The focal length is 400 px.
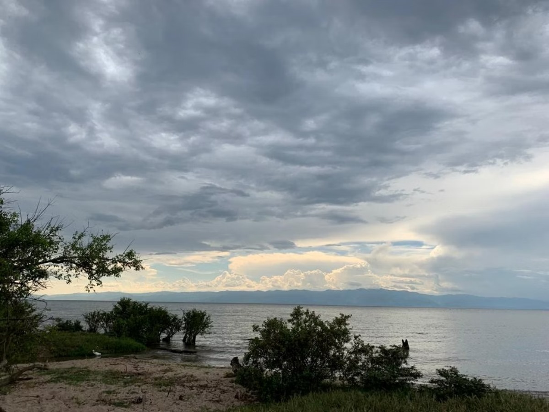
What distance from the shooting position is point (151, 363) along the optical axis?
25.5 metres

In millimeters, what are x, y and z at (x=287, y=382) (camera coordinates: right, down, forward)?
(502, 6808, 15359)

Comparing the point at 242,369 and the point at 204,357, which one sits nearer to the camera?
the point at 242,369

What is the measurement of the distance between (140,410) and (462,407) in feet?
33.4

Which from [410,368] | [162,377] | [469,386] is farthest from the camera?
[162,377]

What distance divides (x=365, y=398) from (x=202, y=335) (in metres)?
40.1

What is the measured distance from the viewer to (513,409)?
34.3ft

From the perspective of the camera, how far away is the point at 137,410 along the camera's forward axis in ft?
44.7

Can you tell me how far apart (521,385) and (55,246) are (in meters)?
33.4

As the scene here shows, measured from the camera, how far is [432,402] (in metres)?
11.4

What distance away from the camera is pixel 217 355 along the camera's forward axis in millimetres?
38094

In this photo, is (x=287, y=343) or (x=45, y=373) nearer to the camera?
(x=287, y=343)

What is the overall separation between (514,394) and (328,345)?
6.55m

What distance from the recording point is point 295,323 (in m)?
17.4

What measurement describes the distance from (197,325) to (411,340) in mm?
38353

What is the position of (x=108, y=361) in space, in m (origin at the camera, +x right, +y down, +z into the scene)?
(-10.71, 10.03, 25.77)

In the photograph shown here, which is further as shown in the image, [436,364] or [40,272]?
[436,364]

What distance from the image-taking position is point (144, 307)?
1700 inches

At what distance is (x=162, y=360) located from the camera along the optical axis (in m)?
30.2

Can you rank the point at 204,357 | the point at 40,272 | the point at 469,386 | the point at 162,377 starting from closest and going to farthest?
the point at 40,272 < the point at 469,386 < the point at 162,377 < the point at 204,357

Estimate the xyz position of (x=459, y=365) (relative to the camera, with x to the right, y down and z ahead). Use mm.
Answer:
(18134, 15668, 39094)

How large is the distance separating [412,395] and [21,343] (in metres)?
11.7

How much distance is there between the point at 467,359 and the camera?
146ft
